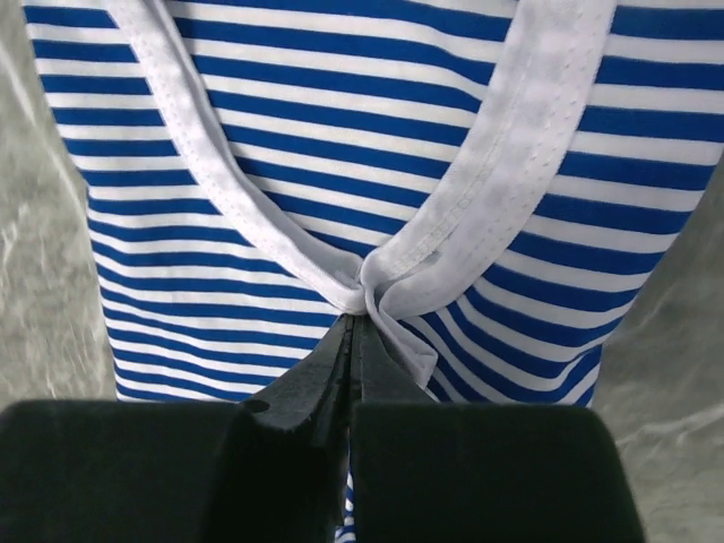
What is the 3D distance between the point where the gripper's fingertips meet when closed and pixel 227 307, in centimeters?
4.8

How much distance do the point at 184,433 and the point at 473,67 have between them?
0.345 feet

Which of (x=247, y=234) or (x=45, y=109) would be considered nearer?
(x=247, y=234)

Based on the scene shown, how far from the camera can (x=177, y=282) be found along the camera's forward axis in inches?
6.32

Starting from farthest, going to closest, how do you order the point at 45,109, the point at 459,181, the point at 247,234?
the point at 45,109 > the point at 247,234 > the point at 459,181

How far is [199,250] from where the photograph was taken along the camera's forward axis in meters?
0.153

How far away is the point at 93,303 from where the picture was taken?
0.196 meters

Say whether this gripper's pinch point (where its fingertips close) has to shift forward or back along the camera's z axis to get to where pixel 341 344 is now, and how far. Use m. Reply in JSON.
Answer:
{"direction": "back", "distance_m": 0.037}

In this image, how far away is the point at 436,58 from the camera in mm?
111

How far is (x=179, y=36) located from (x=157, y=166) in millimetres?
40

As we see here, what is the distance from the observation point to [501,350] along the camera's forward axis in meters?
0.128

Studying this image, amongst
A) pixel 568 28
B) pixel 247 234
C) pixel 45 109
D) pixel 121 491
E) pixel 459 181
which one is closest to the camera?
pixel 121 491

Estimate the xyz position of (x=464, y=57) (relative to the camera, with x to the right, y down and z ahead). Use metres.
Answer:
(0.023, -0.052, 0.108)

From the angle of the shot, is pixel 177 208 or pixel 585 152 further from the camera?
pixel 177 208

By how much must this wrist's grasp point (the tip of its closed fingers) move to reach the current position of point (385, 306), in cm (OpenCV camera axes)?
(1.0, -0.7, -1.5)

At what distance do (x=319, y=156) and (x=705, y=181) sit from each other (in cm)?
9.7

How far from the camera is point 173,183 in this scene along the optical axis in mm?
144

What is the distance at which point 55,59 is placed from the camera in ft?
0.447

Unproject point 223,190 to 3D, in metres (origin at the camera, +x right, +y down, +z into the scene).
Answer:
(-0.046, -0.025, 0.138)

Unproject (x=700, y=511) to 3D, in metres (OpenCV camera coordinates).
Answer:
(0.105, 0.077, 0.140)

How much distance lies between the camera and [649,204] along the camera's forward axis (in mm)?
105

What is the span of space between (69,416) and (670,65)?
0.121m

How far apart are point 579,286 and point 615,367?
3.4 cm

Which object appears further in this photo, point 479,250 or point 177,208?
point 177,208

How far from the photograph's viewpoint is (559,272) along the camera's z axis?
4.55 inches

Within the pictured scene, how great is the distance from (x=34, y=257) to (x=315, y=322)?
0.142m

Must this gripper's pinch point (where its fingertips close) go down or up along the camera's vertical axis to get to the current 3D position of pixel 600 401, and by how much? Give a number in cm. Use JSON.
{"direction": "down", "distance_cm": 2.2}
